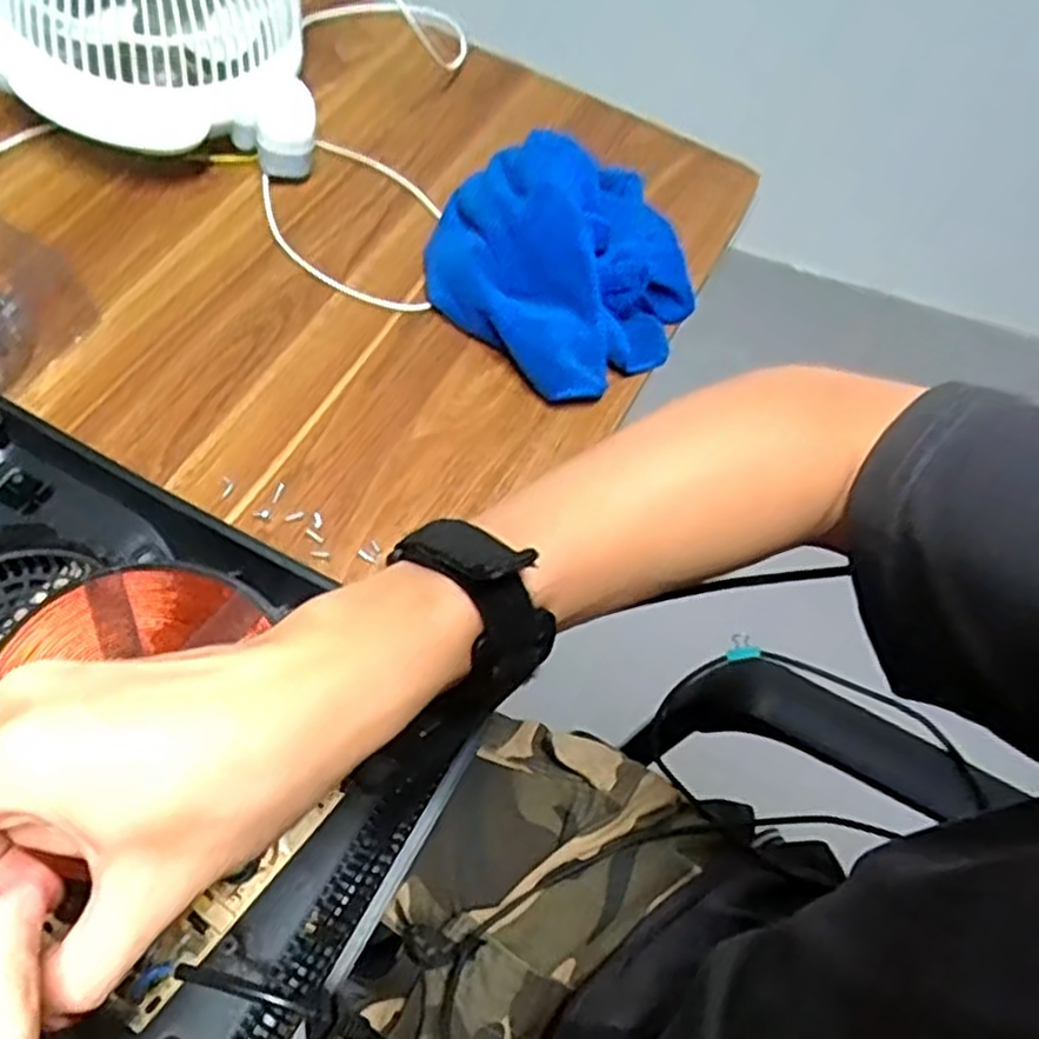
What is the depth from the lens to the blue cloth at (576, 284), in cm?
59.1
